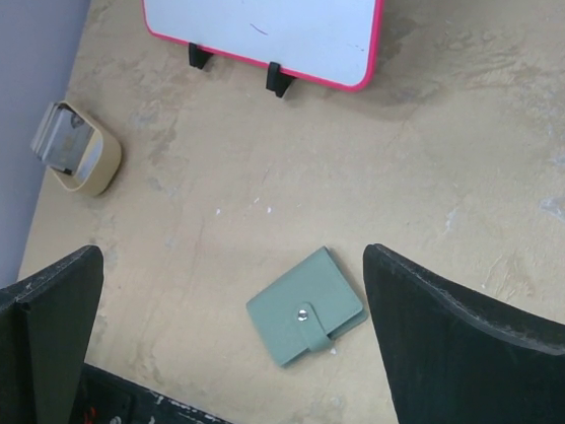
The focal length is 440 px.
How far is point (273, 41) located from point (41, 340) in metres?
0.439

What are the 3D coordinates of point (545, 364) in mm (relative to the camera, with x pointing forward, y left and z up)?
(66, -37, -22)

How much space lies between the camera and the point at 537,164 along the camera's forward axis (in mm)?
382

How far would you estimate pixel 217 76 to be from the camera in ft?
1.916

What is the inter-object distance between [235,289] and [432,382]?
40.2 centimetres

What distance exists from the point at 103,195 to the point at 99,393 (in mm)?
279

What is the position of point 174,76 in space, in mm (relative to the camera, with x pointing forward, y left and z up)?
(627, 158, 197)

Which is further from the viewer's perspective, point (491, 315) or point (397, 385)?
point (397, 385)

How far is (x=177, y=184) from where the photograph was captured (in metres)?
0.573

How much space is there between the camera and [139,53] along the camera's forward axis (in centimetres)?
68.1

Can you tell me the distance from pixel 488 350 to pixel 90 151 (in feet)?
2.321

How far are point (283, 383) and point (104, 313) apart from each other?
0.936 feet

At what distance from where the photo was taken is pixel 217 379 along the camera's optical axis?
0.477m

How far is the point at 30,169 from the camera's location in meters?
0.761

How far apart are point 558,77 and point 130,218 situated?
50.8 centimetres

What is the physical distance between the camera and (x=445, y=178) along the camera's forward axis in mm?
413

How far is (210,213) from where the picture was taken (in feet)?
1.755

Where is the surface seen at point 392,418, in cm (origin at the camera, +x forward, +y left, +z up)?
(38.8, -9.2, -17.7)

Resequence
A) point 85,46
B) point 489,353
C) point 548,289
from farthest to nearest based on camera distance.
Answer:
point 85,46 → point 548,289 → point 489,353

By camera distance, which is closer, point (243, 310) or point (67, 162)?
point (243, 310)

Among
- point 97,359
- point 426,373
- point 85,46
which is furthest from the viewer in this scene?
point 85,46

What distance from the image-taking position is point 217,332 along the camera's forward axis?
491 millimetres

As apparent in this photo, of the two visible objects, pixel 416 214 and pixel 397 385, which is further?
pixel 416 214
